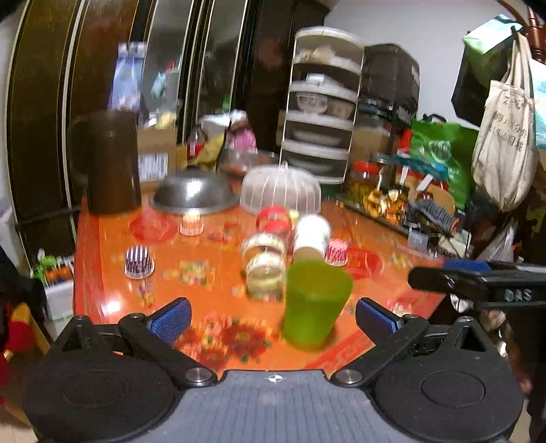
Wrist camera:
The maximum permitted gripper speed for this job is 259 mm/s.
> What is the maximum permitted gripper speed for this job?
The maximum permitted gripper speed is 259 mm/s.
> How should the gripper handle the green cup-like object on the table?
It should close gently around the sides and keep the object upright while lifting it.
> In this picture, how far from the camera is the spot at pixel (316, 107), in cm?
69.5 cm.
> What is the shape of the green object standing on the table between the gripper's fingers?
It is roughly cylindrical, like a tumbler.
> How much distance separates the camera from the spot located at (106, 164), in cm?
49.5 cm.
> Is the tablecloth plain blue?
No, it is not.
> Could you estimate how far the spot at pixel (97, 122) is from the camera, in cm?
44.4 cm.
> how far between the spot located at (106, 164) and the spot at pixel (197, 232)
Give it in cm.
29.5 cm.
